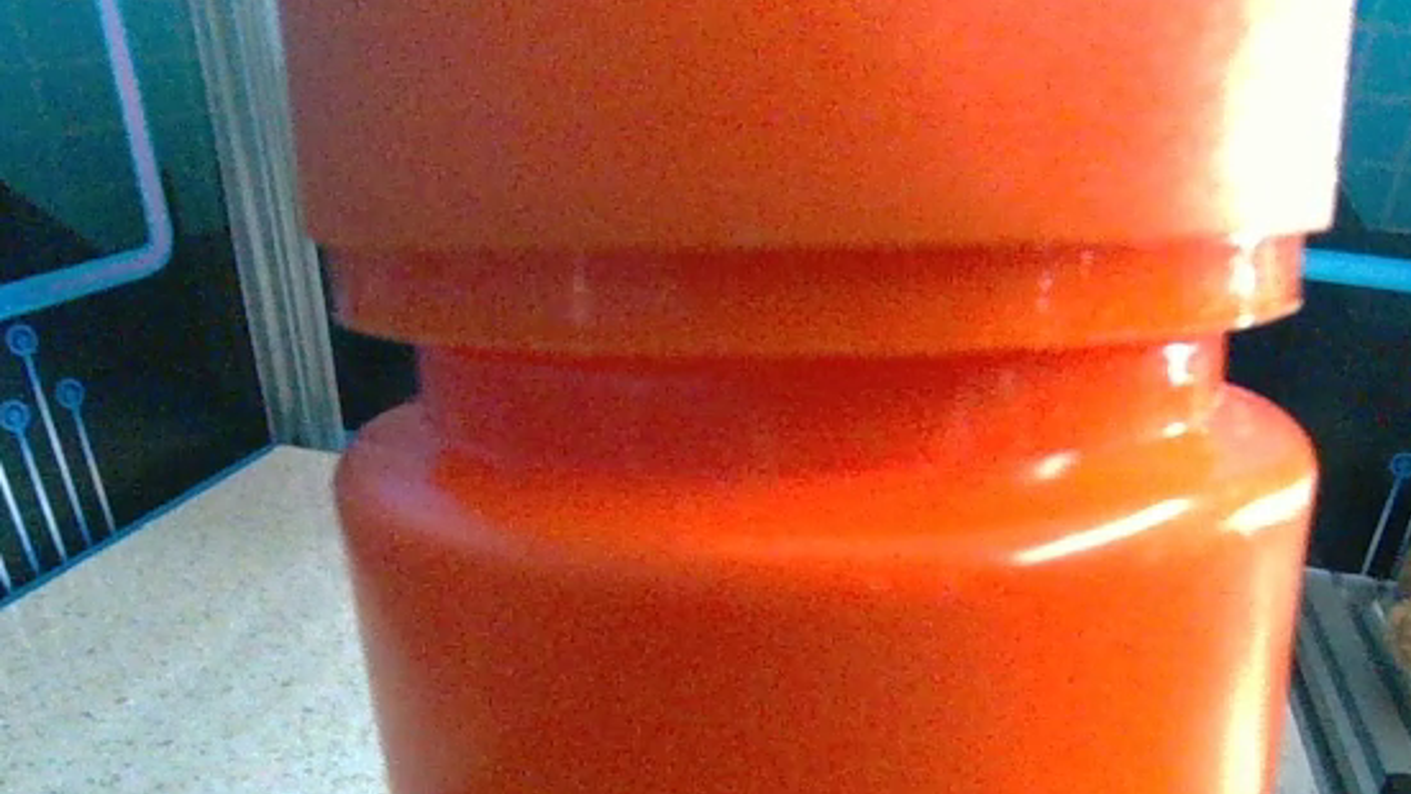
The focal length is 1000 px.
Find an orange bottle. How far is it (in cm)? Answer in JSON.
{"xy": [828, 528], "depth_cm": 4.3}
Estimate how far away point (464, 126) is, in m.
0.042
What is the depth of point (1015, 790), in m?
0.045
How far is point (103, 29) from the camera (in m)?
0.578
